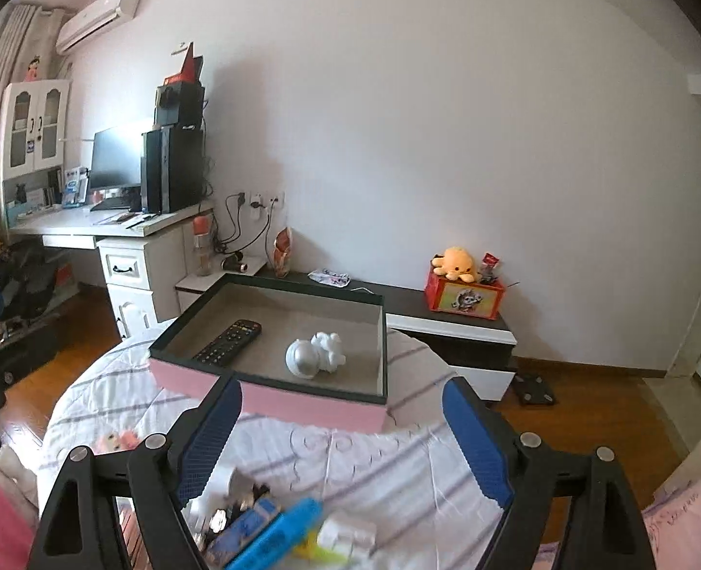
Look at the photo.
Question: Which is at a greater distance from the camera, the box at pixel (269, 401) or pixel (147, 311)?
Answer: Pixel (147, 311).

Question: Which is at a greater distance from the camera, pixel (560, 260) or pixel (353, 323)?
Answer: Pixel (560, 260).

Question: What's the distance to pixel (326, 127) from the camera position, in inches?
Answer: Around 46.1 inches.

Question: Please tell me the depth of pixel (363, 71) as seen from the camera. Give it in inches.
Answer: Around 41.6 inches.

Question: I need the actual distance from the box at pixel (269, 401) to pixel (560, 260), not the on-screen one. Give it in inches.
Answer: Around 62.5 inches.

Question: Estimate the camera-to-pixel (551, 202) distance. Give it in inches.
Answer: Around 46.9 inches.

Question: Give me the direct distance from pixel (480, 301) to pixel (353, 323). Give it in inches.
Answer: Around 35.7 inches.

